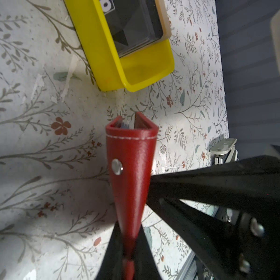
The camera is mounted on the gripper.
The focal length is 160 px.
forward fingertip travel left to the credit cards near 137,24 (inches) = 3.7
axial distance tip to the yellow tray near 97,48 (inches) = 3.2
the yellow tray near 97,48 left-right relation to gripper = left
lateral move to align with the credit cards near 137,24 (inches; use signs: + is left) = -0.4
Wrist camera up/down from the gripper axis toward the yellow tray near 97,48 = up
